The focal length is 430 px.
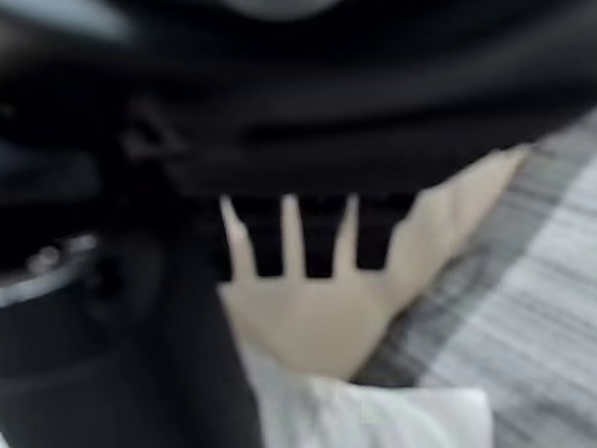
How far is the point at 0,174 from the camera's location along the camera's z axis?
0.062 m

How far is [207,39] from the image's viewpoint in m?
0.047

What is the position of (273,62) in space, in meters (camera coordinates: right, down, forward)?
(-0.003, -0.017, 0.049)

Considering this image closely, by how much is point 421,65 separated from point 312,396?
23.8 centimetres

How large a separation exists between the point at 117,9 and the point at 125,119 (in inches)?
0.54

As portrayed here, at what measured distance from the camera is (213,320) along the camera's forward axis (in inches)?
3.07

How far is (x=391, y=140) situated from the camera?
6.2cm

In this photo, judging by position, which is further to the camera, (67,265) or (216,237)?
(216,237)

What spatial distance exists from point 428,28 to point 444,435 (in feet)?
1.159

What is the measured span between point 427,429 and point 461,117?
316 mm

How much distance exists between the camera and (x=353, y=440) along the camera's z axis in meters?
0.253

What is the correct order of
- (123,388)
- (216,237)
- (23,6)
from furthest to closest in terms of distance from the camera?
(216,237)
(123,388)
(23,6)

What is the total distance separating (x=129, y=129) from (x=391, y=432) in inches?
11.11

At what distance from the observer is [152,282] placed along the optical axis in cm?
6.7

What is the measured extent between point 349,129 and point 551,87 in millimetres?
25

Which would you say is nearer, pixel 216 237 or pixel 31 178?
pixel 31 178

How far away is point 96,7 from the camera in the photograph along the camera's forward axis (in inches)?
1.81

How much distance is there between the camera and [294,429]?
0.232 m

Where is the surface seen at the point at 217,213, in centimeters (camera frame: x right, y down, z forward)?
(-1.9, -0.2, 10.3)

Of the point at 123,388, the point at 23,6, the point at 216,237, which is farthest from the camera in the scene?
the point at 216,237

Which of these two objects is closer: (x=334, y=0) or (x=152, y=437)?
(x=334, y=0)

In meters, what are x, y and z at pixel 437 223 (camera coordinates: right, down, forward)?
(0.128, 0.000, 0.401)

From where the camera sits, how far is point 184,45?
48 millimetres
